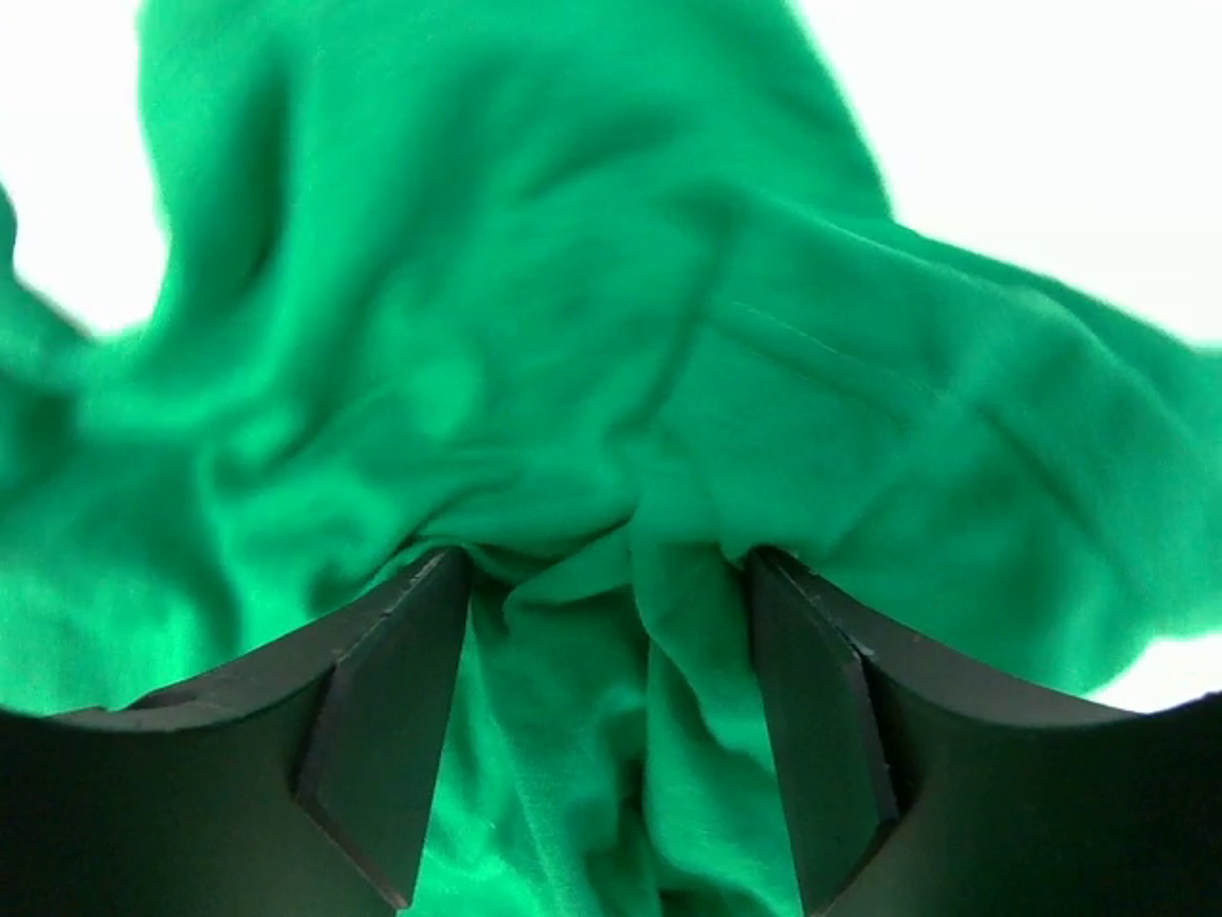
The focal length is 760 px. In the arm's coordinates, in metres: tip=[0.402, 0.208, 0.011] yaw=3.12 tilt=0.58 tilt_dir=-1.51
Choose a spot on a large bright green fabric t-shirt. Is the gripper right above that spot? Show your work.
Large bright green fabric t-shirt: pixel (548, 287)
Where the gripper would land: (604, 560)
Gap right in the picture ≈ -0.008 m
Gap up in the picture ≈ 0.054 m
Picture right, in the arm's axes = (cos(yaw), sin(yaw)) = (cos(3.12), sin(3.12)) = (-1.000, 0.022)
Picture up, in the arm's axes = (-sin(yaw), cos(yaw)) = (-0.022, -1.000)
Move = gap right × picture right + gap up × picture up = -0.008 × (-1.000, 0.022) + 0.054 × (-0.022, -1.000) = (0.007, -0.054) m
New position = tip + move = (0.402, 0.208) + (0.007, -0.054) = (0.409, 0.154) m
Distance to move = √(0.007² + (-0.054)²) = 0.054 m
Lined up (within 0.02 m)? 0.054 ≥ 0.02, so no
